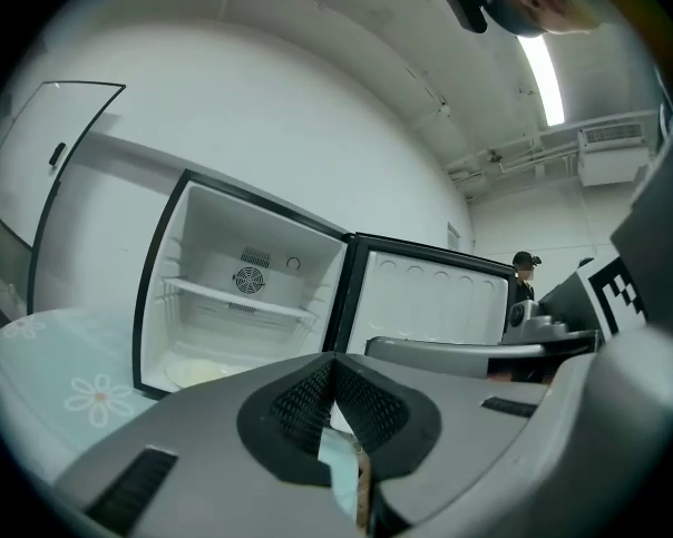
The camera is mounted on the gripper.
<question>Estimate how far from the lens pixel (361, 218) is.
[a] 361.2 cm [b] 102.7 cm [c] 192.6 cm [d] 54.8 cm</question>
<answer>[b] 102.7 cm</answer>
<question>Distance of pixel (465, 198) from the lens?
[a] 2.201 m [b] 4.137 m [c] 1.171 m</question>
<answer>[a] 2.201 m</answer>
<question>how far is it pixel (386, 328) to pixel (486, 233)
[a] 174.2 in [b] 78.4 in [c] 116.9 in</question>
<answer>[c] 116.9 in</answer>
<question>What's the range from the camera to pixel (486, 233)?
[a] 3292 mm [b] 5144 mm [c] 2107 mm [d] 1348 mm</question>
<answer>[c] 2107 mm</answer>
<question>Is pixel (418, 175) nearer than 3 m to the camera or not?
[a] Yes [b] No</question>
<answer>[a] Yes</answer>
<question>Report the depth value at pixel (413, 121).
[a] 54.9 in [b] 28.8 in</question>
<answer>[a] 54.9 in</answer>
